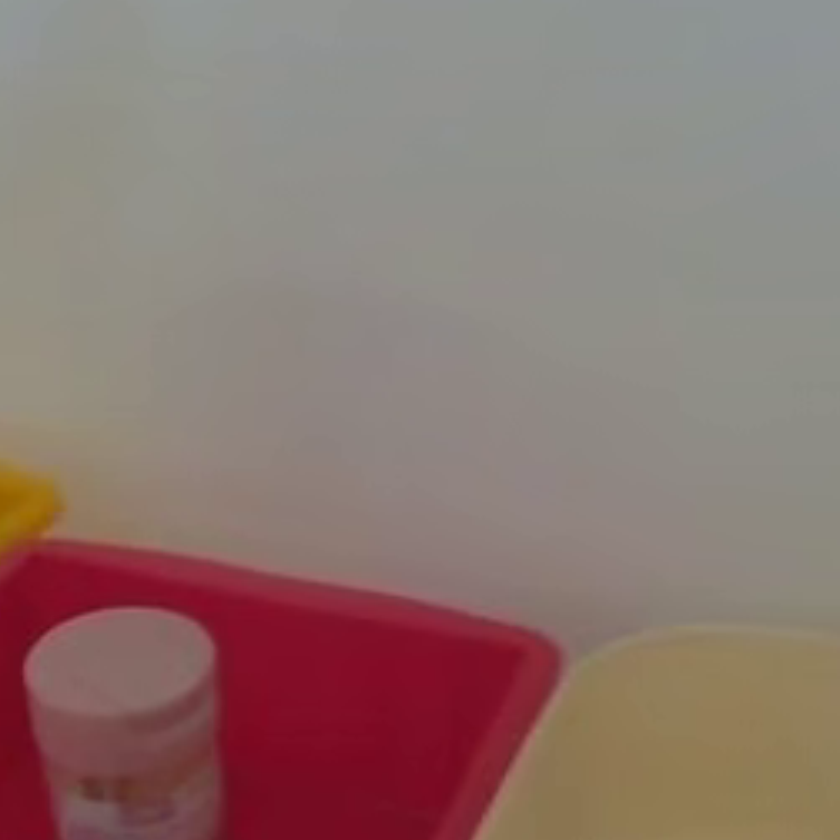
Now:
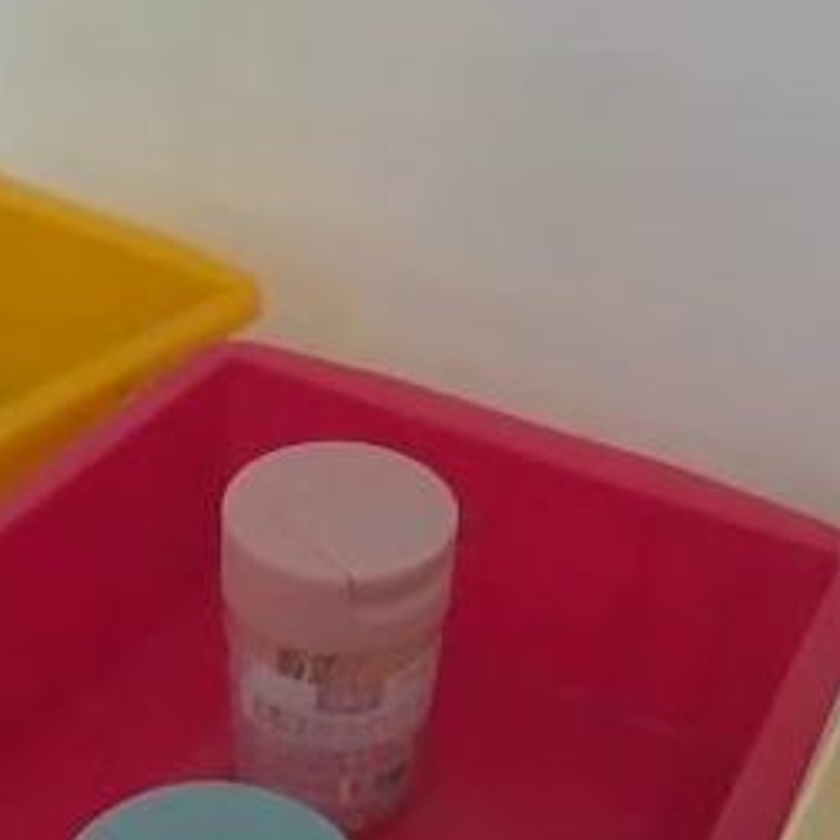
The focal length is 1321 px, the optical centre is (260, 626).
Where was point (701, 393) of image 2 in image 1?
[429, 538]
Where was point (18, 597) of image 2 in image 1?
out of view
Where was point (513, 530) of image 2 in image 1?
[278, 664]
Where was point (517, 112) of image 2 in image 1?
[247, 333]
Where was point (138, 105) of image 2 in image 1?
out of view
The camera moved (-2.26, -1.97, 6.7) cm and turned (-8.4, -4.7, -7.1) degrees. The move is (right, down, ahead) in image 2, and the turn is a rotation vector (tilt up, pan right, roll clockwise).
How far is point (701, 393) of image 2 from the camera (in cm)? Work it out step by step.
In image 1: (429, 538)
Lens distortion: small
Corrected for the turn = (429, 538) rotated by (8.4, 4.7, 7.1) degrees = (567, 367)
Disparity in x = 567 − 701 = -134 px
Pixels from centre = 567 − 260 = 307 px
Depth = (focal length × move right − pixels from centre × move ahead) / disparity = (1321 × (-2.26) − 307 × 6.7) / (-134) = (-2985.46 − 2056.9) / (-134) = -5042.36 / (-134) = 37.6 cm
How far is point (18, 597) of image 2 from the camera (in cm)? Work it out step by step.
In image 1: out of view, so can't triangulate
Depth ≈ 29.8 cm
